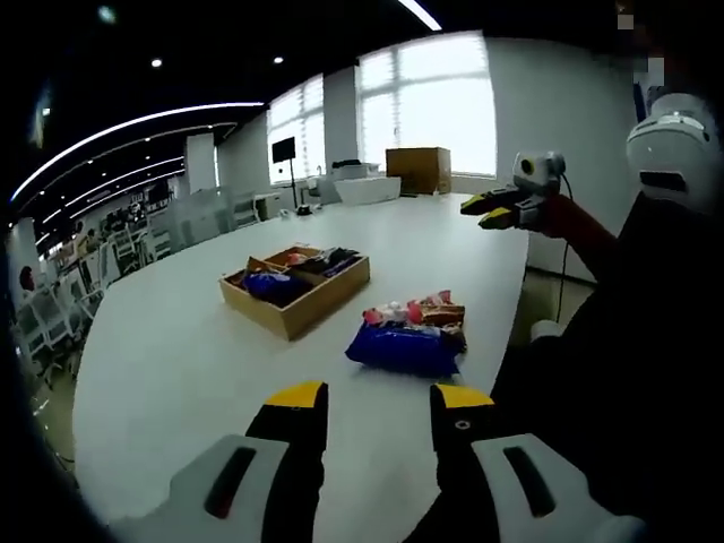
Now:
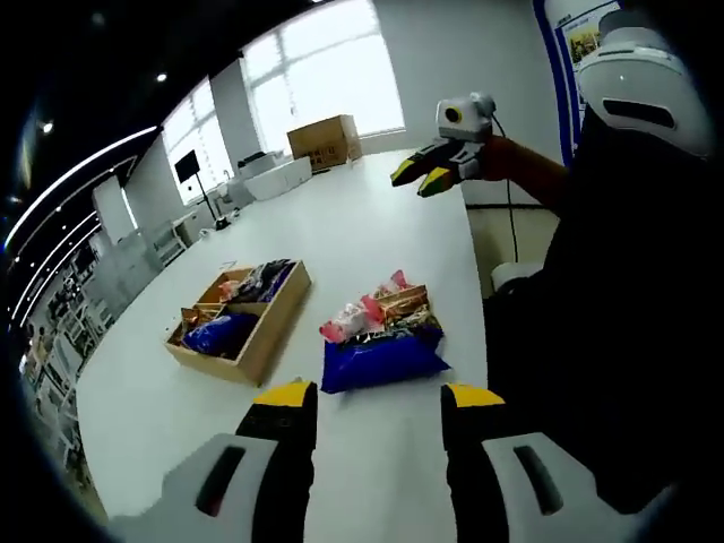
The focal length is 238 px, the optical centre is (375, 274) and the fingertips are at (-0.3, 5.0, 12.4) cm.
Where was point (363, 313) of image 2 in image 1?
[405, 312]
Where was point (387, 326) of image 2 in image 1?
[420, 326]
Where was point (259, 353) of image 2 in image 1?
[302, 316]
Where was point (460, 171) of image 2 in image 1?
[521, 216]
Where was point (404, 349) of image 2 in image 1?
[427, 347]
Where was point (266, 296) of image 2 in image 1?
[328, 273]
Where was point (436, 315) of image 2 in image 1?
[465, 334]
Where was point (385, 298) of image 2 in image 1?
[427, 306]
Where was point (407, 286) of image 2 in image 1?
[450, 303]
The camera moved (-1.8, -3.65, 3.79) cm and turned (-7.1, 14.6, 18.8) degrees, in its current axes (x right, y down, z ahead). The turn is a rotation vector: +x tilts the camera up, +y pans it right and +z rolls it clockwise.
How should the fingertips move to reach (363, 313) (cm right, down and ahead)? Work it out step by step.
Same point in image 1: (405, 312)
Lens distortion: small
With the camera's turn undone = (405, 312) rotated by (7.1, -14.6, -18.8) degrees = (351, 281)
Parallax in y = 281 - 313 = -32 px
Pixels from centre = 281 - 274 = 7 px
Depth = (focal length * move down - pixels from centre * move ahead) / parallax = (238 * (-3.65) - 7 * 3.79) / (-32) = (-868.7 - 26.53) / (-32) = -895.23 / (-32) = 28.0 cm
Right of the camera = (x - centre x) * depth / focal length = (363 - 375) * 28.0 / 238 = -1.4 cm
Down from the camera = (y - centre y) * depth / focal length = (313 - 274) * 28.0 / 238 = 4.6 cm
From the fingertips = (right, down, depth) - fingertips = (-1.4, 4.6, 28.0) - (-0.3, 5.0, 12.4) = (-1.1, -0.4, 15.6) cm
Between the fingers? no
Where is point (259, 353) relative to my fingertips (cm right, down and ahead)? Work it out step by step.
Same point in image 1: (302, 316)
Lens distortion: too large to triangulate
Estimated depth ~ 24.5 cm
Right of the camera ~ -13.7 cm
Down from the camera ~ 9.3 cm
From the fingertips = (right, down, depth) - fingertips = (-13.7, 9.3, 24.5) - (-0.3, 5.0, 12.4) = (-13.4, 4.3, 12.1) cm
Between the fingers? no
